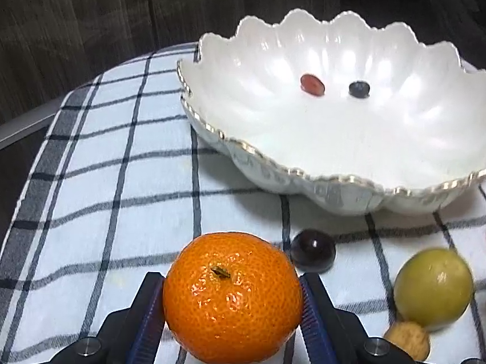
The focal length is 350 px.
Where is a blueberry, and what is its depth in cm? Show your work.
Location: (313, 250)
Opposite edges: (290, 250), (335, 250)
Size in pixels = 335 − 290 = 45 px
Physical size ≈ 2.8 cm
Distance = focal length × physical size ÷ size in pixels = 350 × 2.8 ÷ 45 = 21.8 cm
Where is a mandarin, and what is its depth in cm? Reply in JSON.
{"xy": [230, 291], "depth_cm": 9.6}
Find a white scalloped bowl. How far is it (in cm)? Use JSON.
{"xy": [411, 146], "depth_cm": 28.0}
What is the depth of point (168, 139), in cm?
30.9
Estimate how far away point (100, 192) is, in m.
0.265
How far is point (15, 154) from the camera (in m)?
0.490
